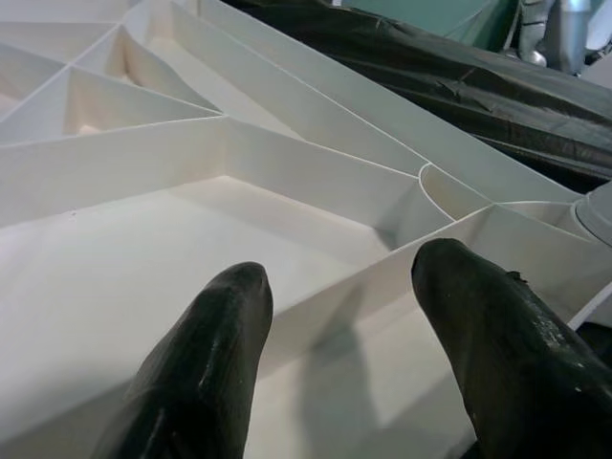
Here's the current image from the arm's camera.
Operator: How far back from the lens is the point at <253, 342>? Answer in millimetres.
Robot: I'd estimate 85 mm.
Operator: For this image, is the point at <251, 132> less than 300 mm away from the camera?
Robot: Yes.
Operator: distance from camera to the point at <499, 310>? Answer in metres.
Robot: 0.068 m.
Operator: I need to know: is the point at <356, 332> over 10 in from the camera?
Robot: No.
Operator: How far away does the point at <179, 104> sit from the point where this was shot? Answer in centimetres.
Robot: It's about 19.2 cm away.
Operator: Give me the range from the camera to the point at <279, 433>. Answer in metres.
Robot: Estimated at 0.112 m.
